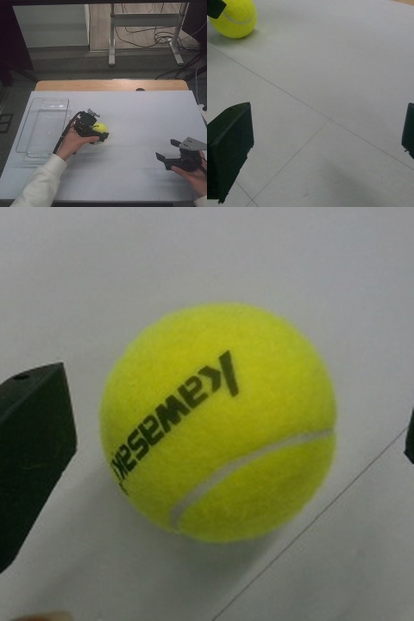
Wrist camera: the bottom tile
Need to know the nearer one: the tennis ball at (220, 421) or the spot at pixel (359, 399).
The tennis ball at (220, 421) is nearer.
If you measured straight from the tennis ball at (220, 421) to the spot at pixel (319, 285) with a ruler, what would you get?
Close to 0.114 metres.
Which of the spot at pixel (280, 246) and the spot at pixel (21, 461) is the camera farther from?
The spot at pixel (280, 246) is more distant.
Tell me the distance from the camera to the spot at pixel (319, 285).
It's about 0.162 metres away.
